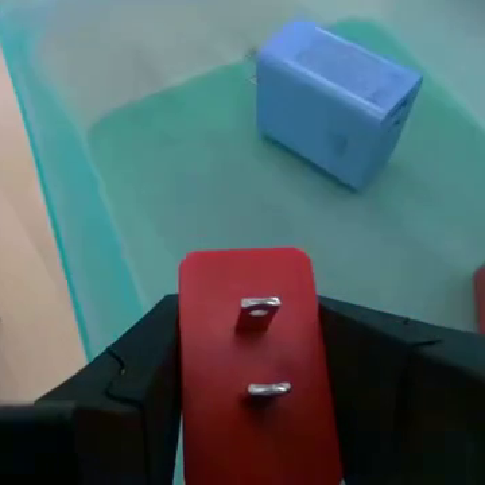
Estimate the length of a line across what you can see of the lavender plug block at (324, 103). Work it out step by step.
Actual size ≈ 4.8 cm
Endpoints: (300, 155), (353, 43)
Apparent size = sqrt((353 - 300)^2 + (155 - 43)^2) = 124 px
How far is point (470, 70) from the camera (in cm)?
20.9
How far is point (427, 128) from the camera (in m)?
0.198
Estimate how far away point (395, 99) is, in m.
0.147
